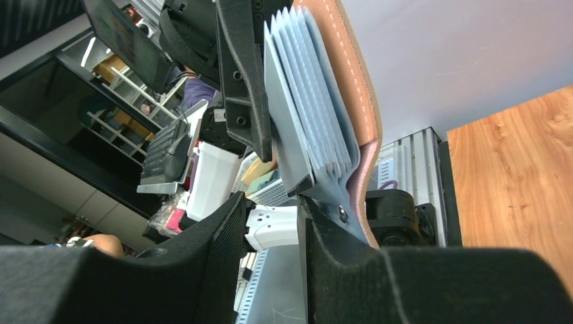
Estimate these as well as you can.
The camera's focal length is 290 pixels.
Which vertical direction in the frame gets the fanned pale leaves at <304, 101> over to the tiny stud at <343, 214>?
down
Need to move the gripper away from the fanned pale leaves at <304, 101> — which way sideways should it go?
left
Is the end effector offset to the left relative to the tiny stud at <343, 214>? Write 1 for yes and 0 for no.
1
